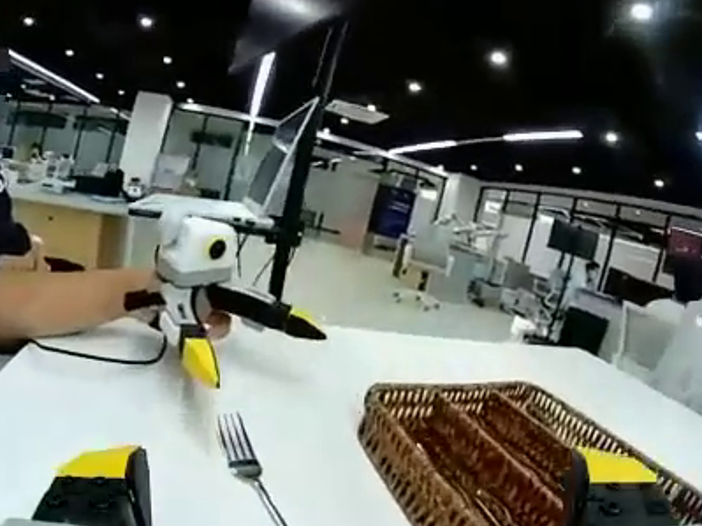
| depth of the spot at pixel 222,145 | 563.6 cm |
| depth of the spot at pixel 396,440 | 27.7 cm |
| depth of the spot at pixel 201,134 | 554.0 cm |
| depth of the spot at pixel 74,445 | 20.4 cm |
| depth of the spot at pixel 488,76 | 343.1 cm |
